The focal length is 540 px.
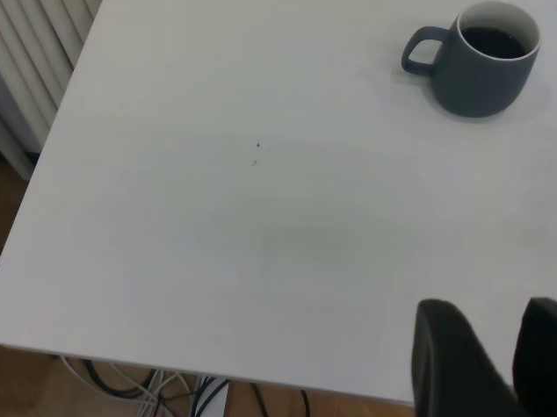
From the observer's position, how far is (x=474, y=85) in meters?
0.54

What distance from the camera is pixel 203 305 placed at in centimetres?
48.7

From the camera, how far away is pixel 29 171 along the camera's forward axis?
1.50 meters

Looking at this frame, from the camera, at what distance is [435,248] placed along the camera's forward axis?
0.51m

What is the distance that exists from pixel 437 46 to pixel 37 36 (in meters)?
0.57

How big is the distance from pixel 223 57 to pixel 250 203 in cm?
19.2

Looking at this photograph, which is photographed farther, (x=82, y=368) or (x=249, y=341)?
(x=82, y=368)

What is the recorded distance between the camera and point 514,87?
0.54m

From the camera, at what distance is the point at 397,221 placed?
52.2cm

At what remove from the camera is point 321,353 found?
0.47m

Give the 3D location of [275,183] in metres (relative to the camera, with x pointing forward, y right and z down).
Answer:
(0.545, -0.003, -0.026)

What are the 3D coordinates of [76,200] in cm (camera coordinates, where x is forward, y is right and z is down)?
(53.9, -20.0, -0.8)

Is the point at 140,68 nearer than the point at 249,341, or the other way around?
the point at 249,341

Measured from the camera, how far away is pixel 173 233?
52.0cm

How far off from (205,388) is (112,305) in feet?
3.26

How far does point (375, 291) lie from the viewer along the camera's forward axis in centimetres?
49.1

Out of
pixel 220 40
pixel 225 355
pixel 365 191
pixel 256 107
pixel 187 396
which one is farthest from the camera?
pixel 187 396

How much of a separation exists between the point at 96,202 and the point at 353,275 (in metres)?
0.26

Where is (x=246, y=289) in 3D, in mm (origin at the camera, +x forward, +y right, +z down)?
(493, -29, 74)

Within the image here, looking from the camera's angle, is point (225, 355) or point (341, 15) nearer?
point (225, 355)

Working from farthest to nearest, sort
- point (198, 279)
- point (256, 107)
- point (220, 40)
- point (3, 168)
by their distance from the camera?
point (3, 168) > point (220, 40) > point (256, 107) > point (198, 279)

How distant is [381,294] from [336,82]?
248 mm

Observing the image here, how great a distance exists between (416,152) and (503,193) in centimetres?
9.4
